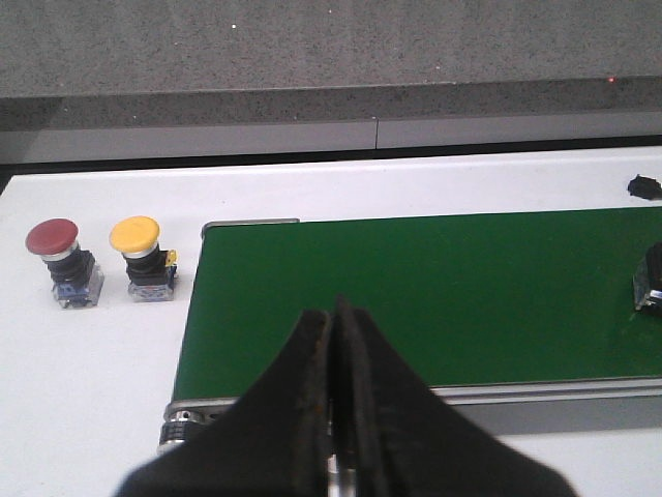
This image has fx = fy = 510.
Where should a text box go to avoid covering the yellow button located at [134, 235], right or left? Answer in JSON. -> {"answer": "right"}
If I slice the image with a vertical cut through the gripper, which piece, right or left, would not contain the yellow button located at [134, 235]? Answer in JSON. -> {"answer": "right"}
